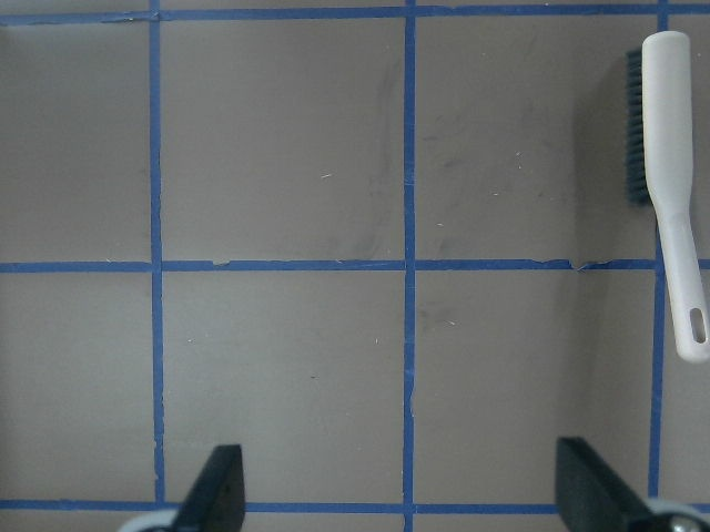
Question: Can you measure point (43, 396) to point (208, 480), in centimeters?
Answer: Approximately 47.6 cm.

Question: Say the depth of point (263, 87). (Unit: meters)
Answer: Approximately 0.489 m.

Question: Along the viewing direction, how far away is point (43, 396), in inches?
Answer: That's 20.0 in.

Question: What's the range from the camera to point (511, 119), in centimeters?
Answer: Somewhere near 48.5 cm.

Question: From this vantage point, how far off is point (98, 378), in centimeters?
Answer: The camera is 50.5 cm from point (98, 378).

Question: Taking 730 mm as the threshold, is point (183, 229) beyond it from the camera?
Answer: no

